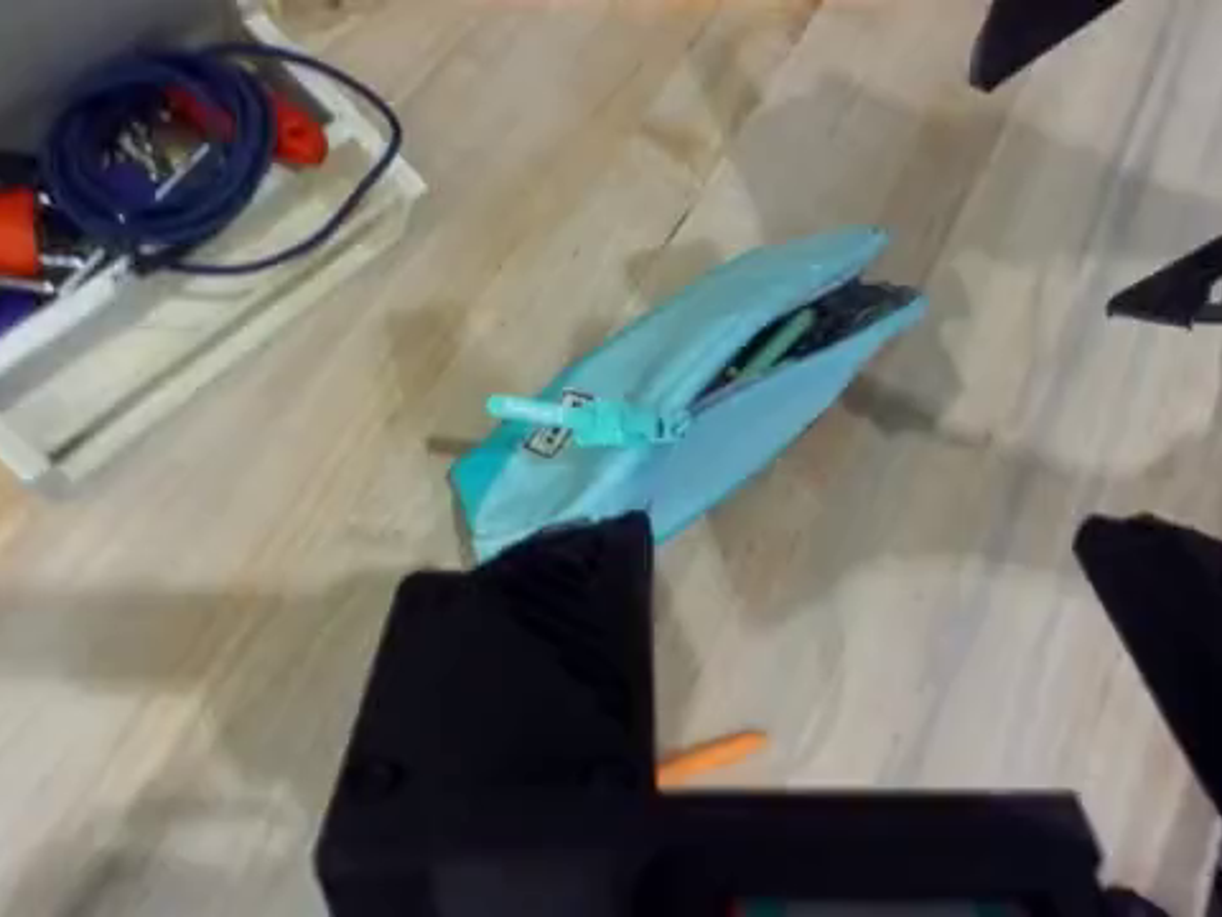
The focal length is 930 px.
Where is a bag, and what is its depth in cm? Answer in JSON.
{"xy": [683, 403], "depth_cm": 34.1}
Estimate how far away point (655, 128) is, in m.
0.481
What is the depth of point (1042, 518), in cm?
52.5
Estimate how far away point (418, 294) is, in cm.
41.1
